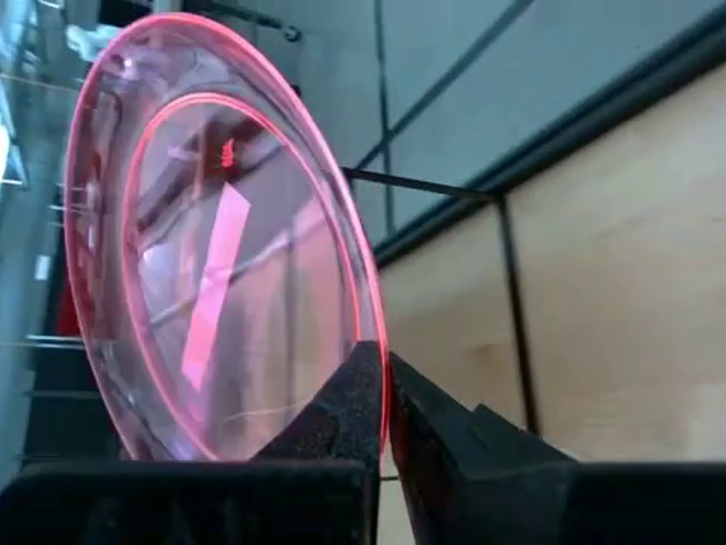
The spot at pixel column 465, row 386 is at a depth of 414 millimetres.
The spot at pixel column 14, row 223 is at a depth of 3942 millimetres.
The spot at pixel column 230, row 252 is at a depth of 153 millimetres.
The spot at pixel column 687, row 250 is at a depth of 271 millimetres.
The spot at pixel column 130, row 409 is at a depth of 174 millimetres.
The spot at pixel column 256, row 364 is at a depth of 150 millimetres.
